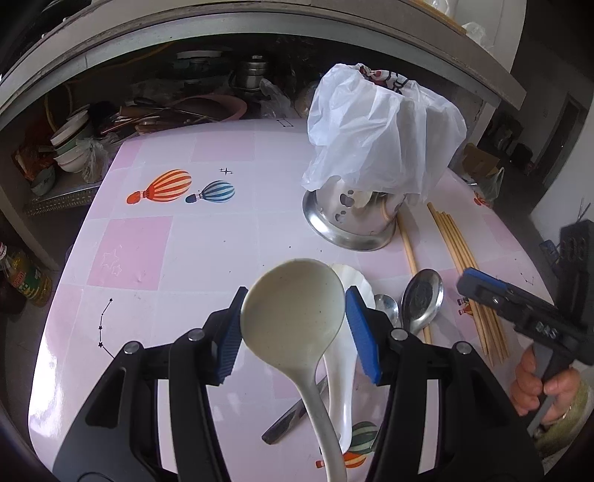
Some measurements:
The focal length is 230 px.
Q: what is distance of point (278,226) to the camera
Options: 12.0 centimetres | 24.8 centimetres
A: 24.8 centimetres
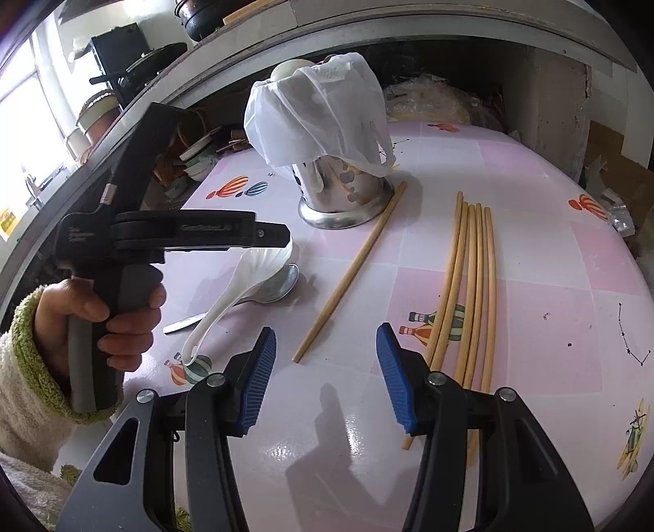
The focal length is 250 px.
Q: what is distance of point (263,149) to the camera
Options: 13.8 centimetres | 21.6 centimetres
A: 21.6 centimetres
